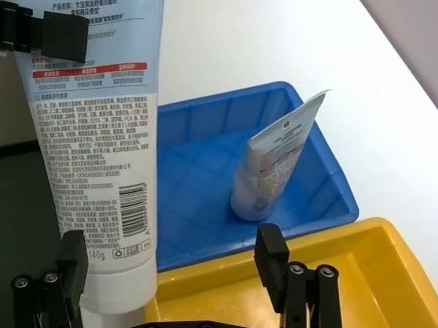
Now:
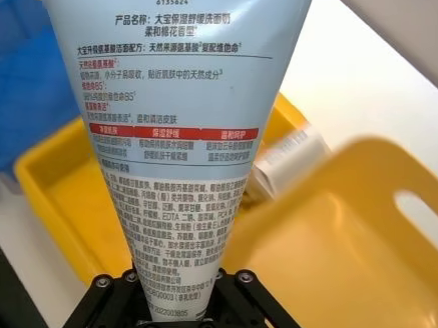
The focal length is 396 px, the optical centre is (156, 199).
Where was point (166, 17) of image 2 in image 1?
moved
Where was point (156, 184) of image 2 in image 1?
moved
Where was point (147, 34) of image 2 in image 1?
moved
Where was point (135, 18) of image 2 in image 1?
moved
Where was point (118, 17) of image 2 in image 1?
moved
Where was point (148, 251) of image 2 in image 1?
moved
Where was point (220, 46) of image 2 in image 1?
moved
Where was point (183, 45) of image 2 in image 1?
moved
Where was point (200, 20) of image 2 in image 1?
moved
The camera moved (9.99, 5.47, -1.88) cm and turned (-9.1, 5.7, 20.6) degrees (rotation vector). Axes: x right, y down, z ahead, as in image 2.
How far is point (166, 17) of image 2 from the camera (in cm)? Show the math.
In image 1: it moved, so can't triangulate
Depth ≈ 9.8 cm
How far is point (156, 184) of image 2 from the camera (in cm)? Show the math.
In image 1: it moved, so can't triangulate
Depth ≈ 11.0 cm
